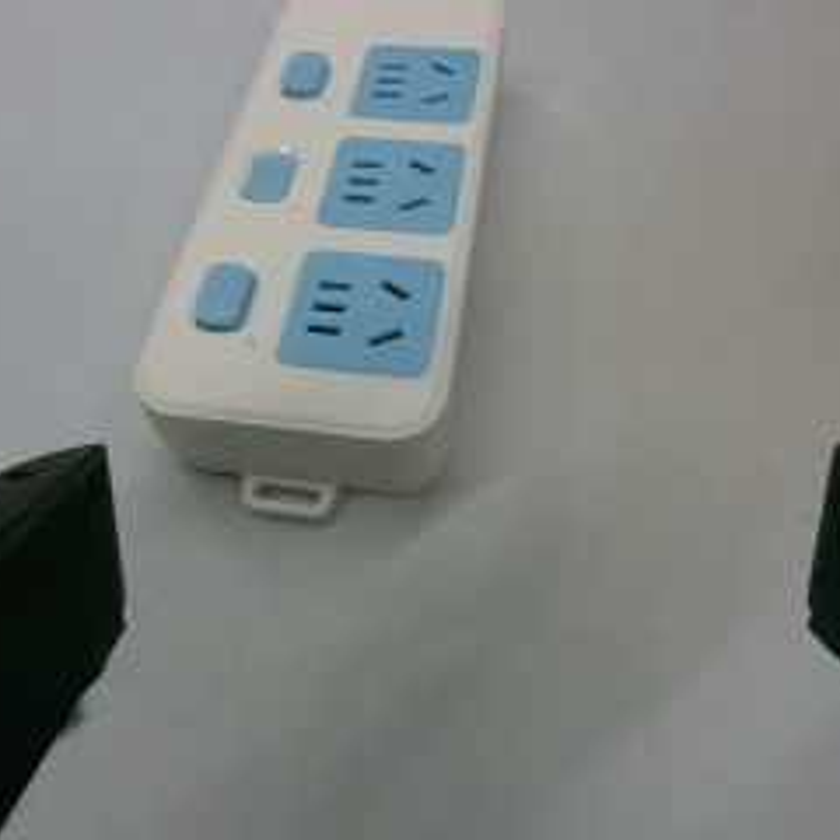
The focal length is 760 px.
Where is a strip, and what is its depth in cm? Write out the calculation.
Location: (323, 264)
Edges: (191, 232), (472, 268)
Span in pixels = √((472 - 191)² + (268 - 232)²) = 283 px
Physical span ≈ 7.4 cm
Distance from the camera = focal length × physical span / span in pixels = 760 × 7.4 / 283 = 19.9 cm
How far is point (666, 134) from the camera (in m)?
0.250
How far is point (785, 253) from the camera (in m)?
0.221
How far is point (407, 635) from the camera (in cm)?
16.6
